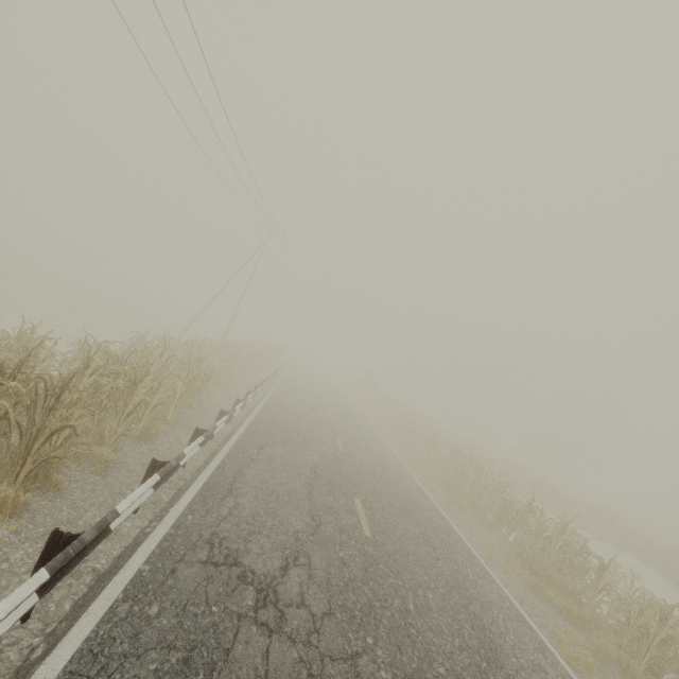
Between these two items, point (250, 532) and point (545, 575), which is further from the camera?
point (545, 575)

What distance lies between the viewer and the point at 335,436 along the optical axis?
14.8m

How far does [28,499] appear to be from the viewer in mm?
4406

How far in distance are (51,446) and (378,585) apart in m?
5.57

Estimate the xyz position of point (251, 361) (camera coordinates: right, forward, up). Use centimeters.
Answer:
(-589, 2283, -146)

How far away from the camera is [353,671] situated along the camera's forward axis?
3871mm

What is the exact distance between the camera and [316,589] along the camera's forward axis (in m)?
4.93

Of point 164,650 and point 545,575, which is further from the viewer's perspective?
point 545,575

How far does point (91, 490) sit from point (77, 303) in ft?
83.1

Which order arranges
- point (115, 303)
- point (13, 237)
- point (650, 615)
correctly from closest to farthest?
point (650, 615) → point (115, 303) → point (13, 237)

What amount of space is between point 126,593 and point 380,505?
22.0 feet

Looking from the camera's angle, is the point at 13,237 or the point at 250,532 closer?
the point at 250,532

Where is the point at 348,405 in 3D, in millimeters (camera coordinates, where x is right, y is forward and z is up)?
(739, 27828, -5435)

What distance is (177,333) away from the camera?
32.3m

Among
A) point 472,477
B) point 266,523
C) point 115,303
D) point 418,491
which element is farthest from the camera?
point 115,303

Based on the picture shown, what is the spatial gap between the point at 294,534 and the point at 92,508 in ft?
10.4

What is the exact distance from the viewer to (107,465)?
613 centimetres

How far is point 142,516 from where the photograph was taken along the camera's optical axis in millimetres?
5191

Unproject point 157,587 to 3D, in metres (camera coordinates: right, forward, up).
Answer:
(-2.11, 3.94, -2.87)

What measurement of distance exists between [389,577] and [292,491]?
272 cm
